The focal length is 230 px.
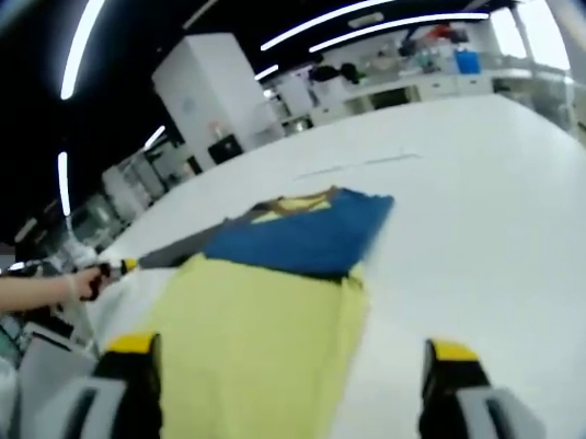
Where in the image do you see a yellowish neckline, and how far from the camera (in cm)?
(295, 205), 41.5 cm

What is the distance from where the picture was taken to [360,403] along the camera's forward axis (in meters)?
0.118

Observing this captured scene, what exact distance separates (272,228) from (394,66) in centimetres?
602.1

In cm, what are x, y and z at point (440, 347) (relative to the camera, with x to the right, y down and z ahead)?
(6.7, 5.6, 7.6)

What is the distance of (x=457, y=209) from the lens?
23.1 centimetres

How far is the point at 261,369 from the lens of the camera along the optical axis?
17.4cm

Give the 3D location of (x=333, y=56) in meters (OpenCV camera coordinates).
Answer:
(1.097, -4.385, 4.948)

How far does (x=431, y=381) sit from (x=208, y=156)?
345.8cm

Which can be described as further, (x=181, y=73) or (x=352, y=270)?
(x=181, y=73)

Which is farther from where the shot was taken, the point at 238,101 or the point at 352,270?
the point at 238,101

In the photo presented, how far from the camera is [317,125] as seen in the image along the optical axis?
2.352m

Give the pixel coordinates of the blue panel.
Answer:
(306, 235)

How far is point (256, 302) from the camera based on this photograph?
0.253 m

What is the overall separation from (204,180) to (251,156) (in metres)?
0.336

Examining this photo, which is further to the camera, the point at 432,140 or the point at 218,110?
the point at 218,110

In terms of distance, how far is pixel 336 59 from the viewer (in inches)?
195.72

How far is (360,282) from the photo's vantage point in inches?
8.14

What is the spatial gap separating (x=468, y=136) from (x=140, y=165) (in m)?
6.460

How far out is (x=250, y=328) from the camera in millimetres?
221

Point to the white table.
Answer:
(486, 222)

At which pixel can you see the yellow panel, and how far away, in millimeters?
[256,354], 190 millimeters
